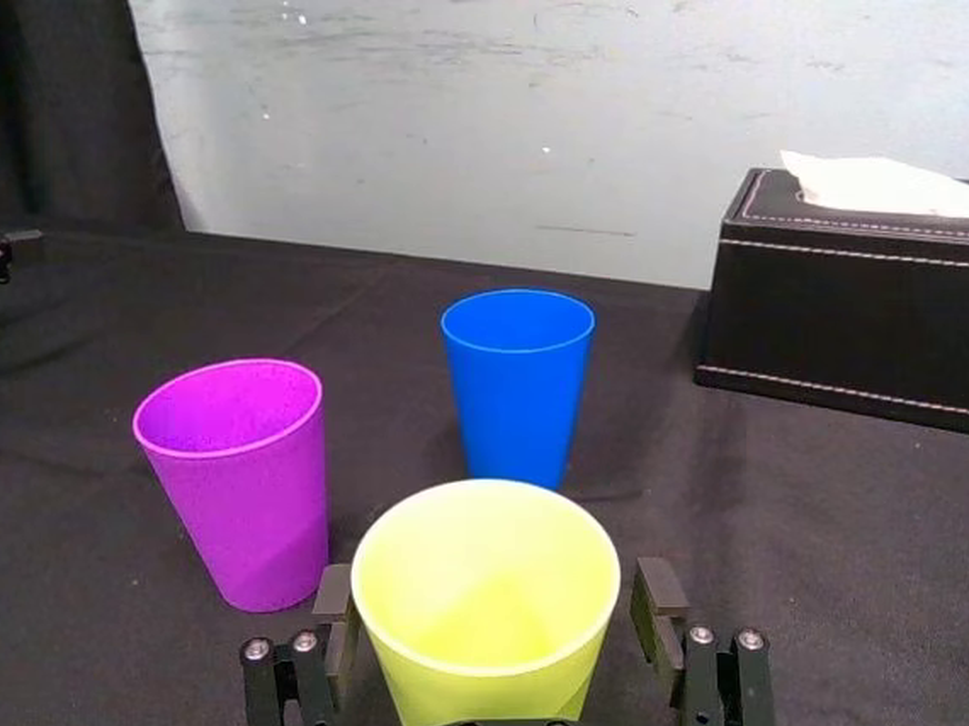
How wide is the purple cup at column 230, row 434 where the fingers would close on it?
54 millimeters.
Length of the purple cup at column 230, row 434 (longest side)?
92 millimeters.
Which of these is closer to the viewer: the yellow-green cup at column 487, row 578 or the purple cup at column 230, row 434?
The yellow-green cup.
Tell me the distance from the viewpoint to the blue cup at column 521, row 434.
276 millimeters.
